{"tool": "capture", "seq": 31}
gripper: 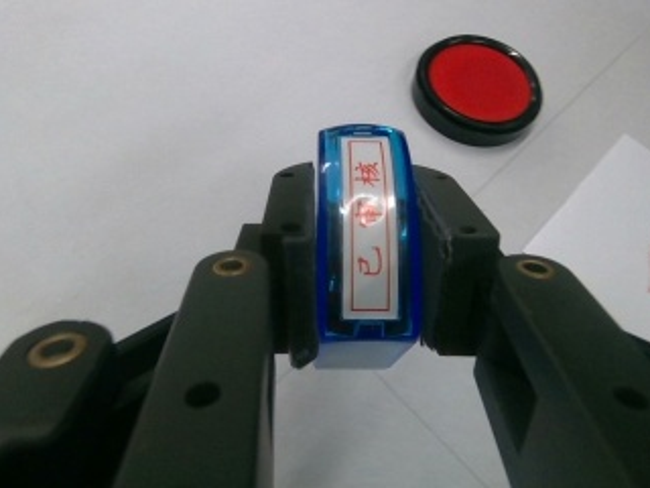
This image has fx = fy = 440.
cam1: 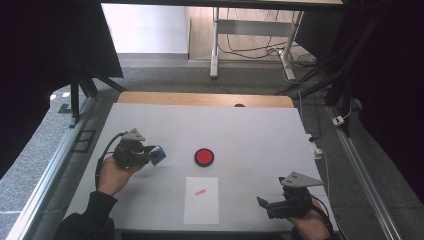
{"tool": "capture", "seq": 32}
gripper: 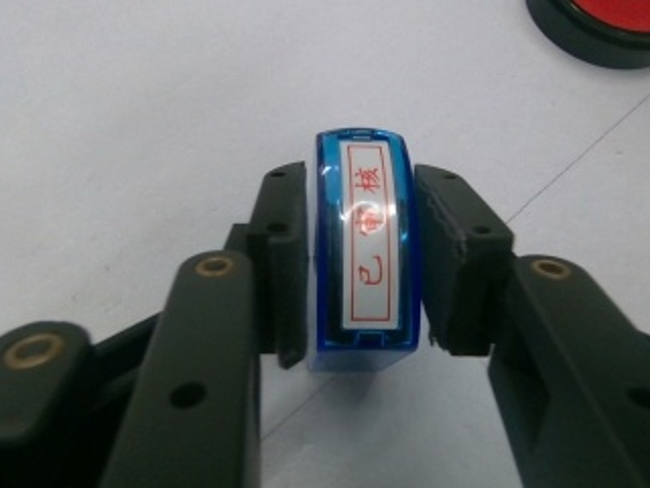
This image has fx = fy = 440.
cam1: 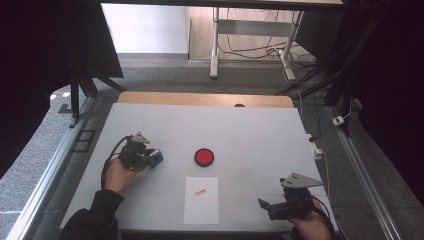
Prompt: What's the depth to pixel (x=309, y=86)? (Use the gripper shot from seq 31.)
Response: 9.3 inches.

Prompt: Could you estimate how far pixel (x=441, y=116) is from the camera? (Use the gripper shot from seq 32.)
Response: 6.2 inches.

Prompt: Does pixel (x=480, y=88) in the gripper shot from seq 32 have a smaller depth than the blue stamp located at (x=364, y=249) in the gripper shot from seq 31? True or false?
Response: False.

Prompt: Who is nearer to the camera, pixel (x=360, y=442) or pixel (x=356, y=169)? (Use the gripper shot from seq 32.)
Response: Pixel (x=356, y=169).

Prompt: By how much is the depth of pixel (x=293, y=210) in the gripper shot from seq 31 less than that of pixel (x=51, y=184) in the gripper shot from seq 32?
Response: 1.9 inches.

